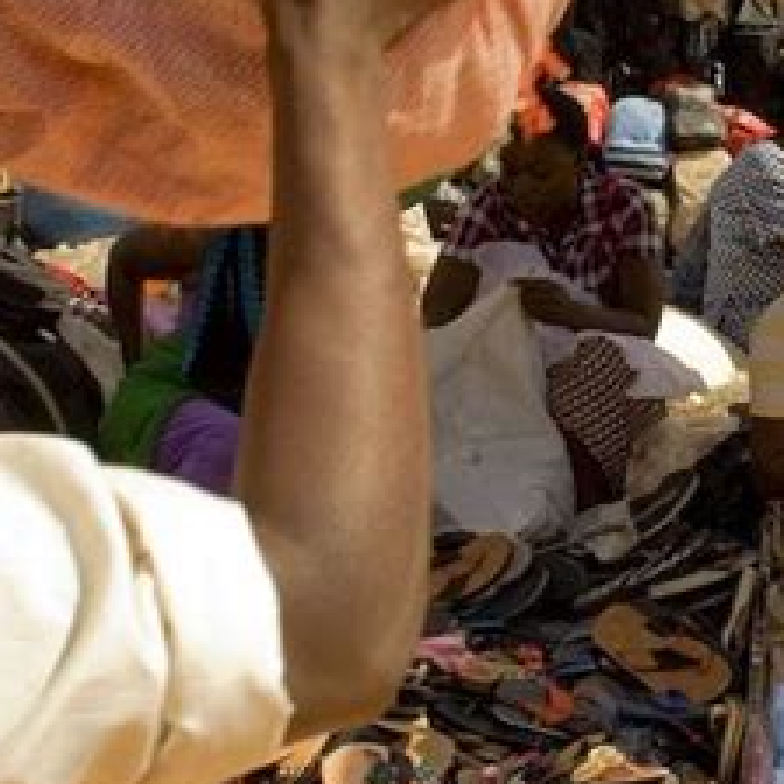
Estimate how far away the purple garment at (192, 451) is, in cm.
399.2
